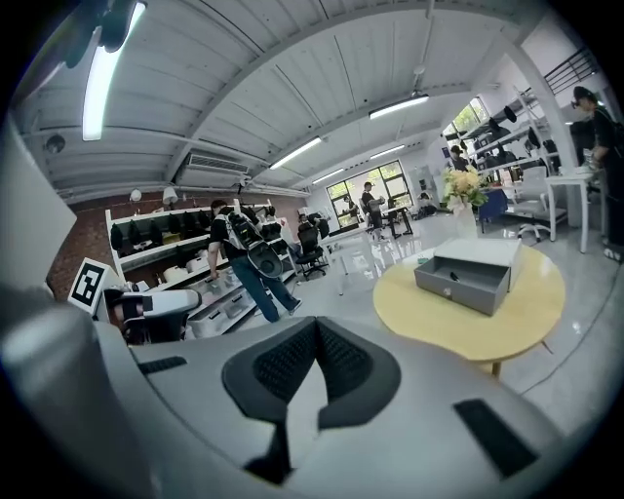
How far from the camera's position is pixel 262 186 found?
11.969 ft

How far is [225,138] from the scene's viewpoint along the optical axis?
189.6 cm

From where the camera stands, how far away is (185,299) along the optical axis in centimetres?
14.3

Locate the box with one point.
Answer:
(467, 275)

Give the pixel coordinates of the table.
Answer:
[508,316]

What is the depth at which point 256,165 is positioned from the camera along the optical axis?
10.183ft

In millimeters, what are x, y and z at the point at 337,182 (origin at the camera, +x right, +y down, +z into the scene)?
(693, -2118, 4865)

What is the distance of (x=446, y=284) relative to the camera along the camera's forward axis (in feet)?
0.91

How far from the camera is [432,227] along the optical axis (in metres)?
3.12

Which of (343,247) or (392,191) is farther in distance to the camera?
(392,191)

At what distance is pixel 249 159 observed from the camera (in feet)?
9.02

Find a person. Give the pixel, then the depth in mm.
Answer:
(243, 262), 1526 mm

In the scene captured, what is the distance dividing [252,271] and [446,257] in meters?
1.72

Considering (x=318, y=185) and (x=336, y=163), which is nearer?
(x=336, y=163)

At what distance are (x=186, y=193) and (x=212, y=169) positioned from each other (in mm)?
749

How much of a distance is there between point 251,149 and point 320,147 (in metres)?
1.70

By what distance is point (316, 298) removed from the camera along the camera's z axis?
205.1cm

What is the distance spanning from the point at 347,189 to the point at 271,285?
439.6 cm

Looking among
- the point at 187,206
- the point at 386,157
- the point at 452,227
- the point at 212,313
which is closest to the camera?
the point at 212,313

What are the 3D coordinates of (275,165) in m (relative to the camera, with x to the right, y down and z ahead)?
(-0.871, -1.617, 2.758)
